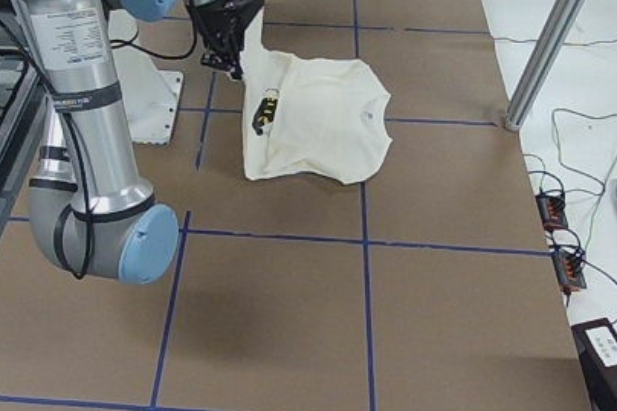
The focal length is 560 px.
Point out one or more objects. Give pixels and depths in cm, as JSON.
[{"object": "aluminium frame post", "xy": [568, 19], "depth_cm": 116.4}]
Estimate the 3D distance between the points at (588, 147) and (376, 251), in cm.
79.2
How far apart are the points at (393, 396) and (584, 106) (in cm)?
116.5
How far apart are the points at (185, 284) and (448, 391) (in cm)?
55.4
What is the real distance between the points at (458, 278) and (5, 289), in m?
0.94
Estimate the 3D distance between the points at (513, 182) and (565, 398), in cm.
53.2
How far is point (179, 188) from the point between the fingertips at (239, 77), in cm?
32.7
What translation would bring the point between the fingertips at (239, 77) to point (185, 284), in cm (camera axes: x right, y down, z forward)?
-11.4, 41.2, 6.8
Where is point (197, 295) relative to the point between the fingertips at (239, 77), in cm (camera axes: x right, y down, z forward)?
-8.7, 43.3, 5.2
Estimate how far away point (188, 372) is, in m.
1.06
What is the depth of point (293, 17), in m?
1.72
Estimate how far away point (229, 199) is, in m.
1.31
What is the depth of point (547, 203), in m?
1.38
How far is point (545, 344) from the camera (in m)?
1.10
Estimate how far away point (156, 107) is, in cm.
145.7
